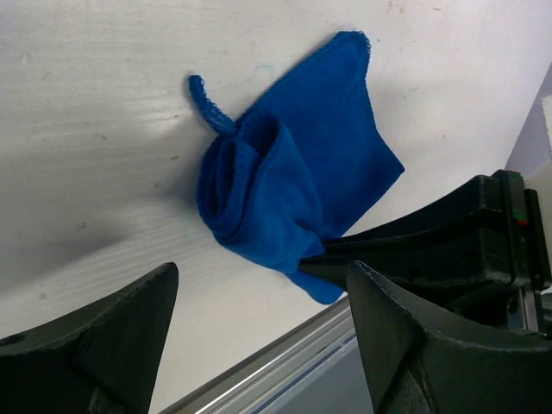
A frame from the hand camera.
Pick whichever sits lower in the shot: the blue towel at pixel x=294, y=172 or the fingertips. the fingertips
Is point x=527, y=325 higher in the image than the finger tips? no
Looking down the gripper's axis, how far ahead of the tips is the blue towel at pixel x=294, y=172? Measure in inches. 2.6in
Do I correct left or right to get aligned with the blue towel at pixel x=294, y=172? right
